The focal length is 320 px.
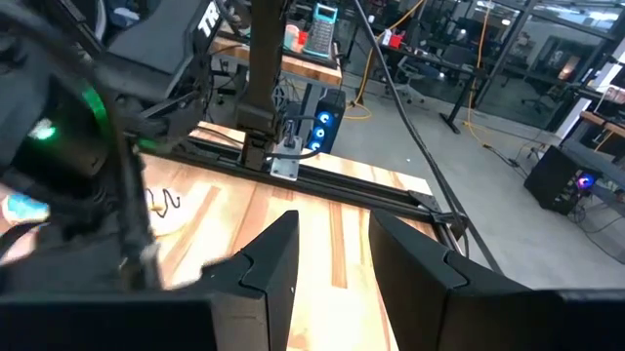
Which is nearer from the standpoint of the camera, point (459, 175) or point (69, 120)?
point (69, 120)

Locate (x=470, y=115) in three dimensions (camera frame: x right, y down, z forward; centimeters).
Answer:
(245.6, -89.2, 486.1)

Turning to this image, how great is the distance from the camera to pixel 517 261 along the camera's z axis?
2074 mm

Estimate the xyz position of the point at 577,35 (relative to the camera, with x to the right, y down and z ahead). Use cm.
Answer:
(357.2, -184.5, 420.1)

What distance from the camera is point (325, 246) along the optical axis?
0.495 metres

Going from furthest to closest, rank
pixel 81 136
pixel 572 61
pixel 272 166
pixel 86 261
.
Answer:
1. pixel 572 61
2. pixel 272 166
3. pixel 81 136
4. pixel 86 261

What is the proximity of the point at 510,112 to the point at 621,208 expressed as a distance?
2.495 m

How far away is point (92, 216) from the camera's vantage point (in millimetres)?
180

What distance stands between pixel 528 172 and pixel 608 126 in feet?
3.186

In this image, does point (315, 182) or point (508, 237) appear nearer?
point (315, 182)

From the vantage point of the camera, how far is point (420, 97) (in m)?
4.864

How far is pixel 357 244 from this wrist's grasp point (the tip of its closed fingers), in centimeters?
42.7

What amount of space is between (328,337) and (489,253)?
2097 mm

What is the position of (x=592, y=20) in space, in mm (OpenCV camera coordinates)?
(3689, -1997, 4120)

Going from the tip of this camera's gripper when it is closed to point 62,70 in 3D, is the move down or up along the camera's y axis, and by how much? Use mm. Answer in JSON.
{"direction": "up", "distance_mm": 69}

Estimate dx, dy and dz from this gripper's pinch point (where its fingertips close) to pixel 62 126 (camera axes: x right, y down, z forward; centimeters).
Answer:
(-13.0, -4.1, 4.2)

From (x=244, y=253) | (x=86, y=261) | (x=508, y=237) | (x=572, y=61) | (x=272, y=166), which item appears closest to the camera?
(x=244, y=253)

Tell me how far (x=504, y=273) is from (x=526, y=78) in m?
3.732

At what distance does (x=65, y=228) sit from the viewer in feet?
0.581

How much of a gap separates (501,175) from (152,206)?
369.9 centimetres

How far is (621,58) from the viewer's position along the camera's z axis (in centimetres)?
350.0

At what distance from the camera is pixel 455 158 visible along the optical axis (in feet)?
11.321

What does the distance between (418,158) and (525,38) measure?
2.740 metres

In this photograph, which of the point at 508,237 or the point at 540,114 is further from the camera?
the point at 540,114

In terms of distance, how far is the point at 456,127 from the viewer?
4485 millimetres

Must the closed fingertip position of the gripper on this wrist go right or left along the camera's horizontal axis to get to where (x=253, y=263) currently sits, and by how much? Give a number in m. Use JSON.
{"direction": "left", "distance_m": 0.023}

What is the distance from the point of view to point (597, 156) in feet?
9.559
